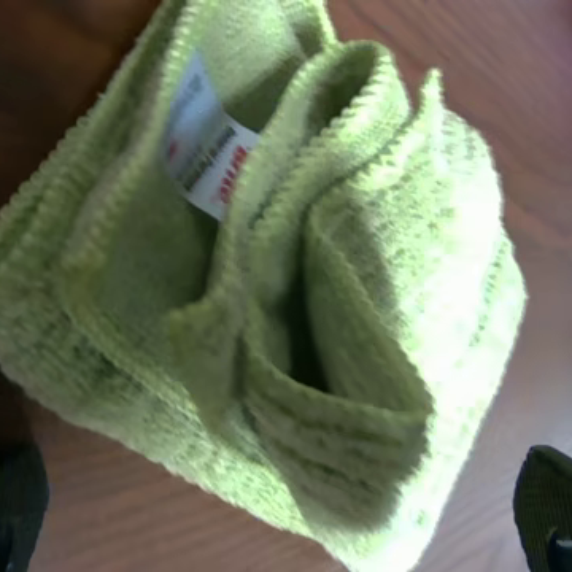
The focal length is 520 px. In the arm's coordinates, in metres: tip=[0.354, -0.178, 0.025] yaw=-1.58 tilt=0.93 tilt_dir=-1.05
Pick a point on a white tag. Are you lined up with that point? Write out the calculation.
White tag: at (210, 143)
Where the gripper would land if it went straight down: (271, 469)
Gap right in the image ≈ 0.003 m
Gap up in the image ≈ 0.063 m
Image right, in the arm's axes = (cos(yaw), sin(yaw)) = (cos(-1.58), sin(-1.58)) = (-0.009, -1.000)
Image up, in the arm's axes = (-sin(yaw), cos(yaw)) = (1.000, -0.009)
Move = gap right × image right + gap up × image up = 0.003 × (-0.009, -1.000) + 0.063 × (1.000, -0.009) = (0.063, -0.004) m
Target = tip + move = (0.354, -0.178) + (0.063, -0.004) = (0.417, -0.182) m
Length of the move = √(0.063² + (-0.004)²) = 0.063 m
Lined up (within 0.02 m)? 0.063 ≥ 0.02, so no
